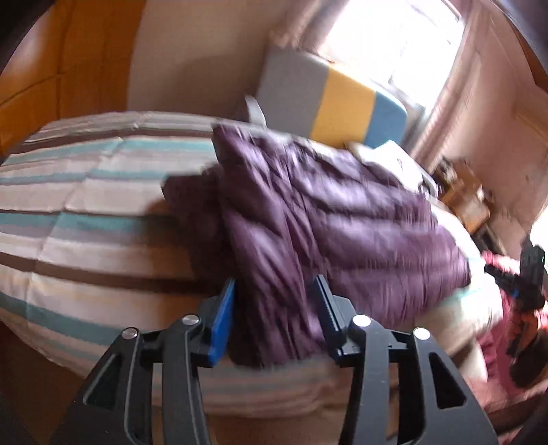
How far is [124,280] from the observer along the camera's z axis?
5.58 inches

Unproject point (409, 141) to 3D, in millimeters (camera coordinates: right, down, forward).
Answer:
(1258, -799, 1527)

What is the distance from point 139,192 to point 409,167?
126.2 centimetres

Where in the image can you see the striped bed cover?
[85,212]

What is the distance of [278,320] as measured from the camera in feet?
0.396

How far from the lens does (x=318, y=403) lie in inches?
4.41

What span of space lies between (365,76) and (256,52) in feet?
2.870

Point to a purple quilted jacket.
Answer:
(342, 219)

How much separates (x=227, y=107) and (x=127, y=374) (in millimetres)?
1527

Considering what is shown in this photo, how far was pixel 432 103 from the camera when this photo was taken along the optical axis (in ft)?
3.946

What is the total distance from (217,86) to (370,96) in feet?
3.337

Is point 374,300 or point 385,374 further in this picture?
point 374,300

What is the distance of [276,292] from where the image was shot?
124mm

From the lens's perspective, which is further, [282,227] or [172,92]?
[172,92]

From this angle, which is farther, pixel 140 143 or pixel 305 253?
pixel 140 143

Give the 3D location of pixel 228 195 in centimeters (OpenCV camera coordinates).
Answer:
(-3.2, -2.4, 15.1)

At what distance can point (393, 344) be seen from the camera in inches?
2.55

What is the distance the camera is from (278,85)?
95.9cm

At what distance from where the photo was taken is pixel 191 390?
0.144 ft
